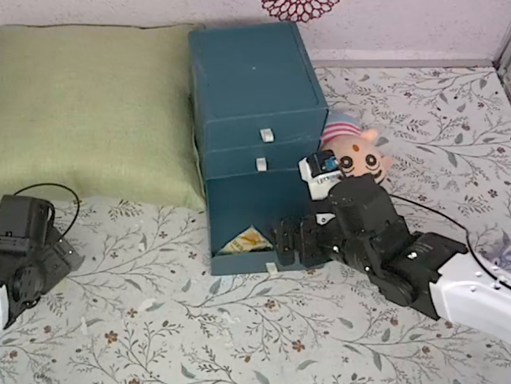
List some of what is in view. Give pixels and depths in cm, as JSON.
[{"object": "teal bottom drawer", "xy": [261, 201], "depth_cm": 95.3}, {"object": "green cushion pillow", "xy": [117, 121], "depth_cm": 98.8}, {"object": "teal drawer cabinet", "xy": [259, 96], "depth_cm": 89.4}]
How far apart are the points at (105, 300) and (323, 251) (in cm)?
36.0
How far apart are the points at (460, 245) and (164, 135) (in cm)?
51.0
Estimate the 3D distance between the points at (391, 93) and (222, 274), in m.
0.535
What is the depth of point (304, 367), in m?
0.852
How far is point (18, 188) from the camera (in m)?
0.775
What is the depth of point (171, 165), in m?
0.972
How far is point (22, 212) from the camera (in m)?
0.692
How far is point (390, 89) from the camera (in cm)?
121.0
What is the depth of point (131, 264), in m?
0.959
